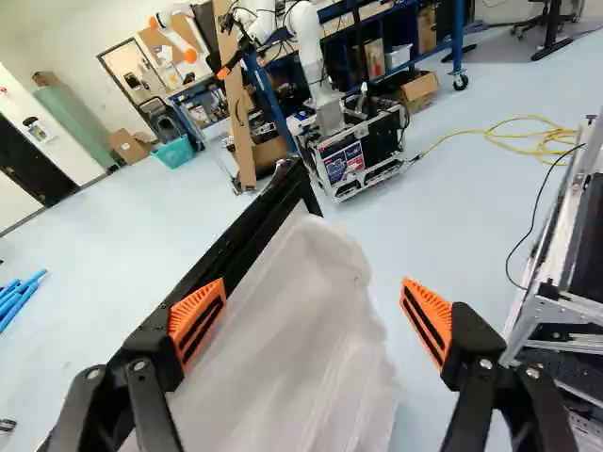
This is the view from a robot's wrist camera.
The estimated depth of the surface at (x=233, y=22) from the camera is 103 centimeters.
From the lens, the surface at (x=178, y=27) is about 338 centimeters away.
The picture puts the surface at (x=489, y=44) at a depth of 285 centimeters.
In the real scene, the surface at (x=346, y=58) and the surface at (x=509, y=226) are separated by 174 centimeters, point to point.
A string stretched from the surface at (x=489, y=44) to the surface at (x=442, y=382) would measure 415 centimeters.
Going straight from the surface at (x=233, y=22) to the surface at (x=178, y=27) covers 363 centimeters.
